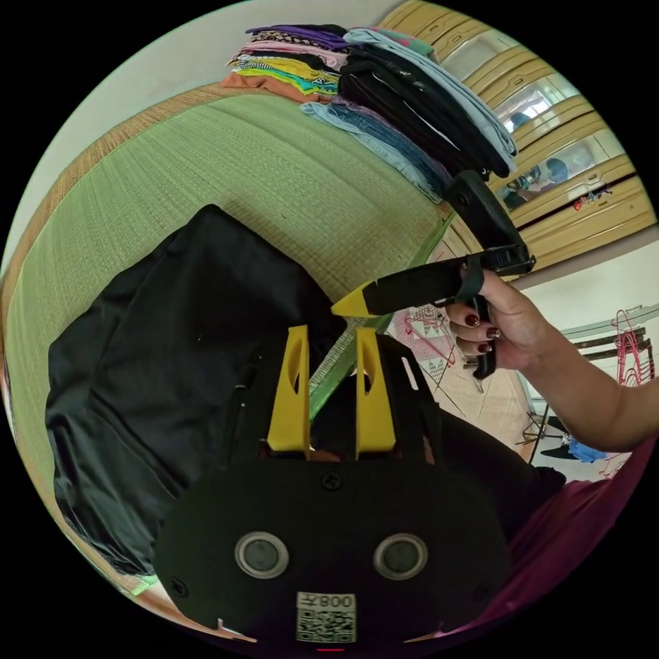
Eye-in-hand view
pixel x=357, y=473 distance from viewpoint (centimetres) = 5
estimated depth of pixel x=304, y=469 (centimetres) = 5
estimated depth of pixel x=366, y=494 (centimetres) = 4
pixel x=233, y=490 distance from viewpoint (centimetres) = 4
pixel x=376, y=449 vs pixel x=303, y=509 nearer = pixel x=303, y=509
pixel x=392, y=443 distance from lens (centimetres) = 6
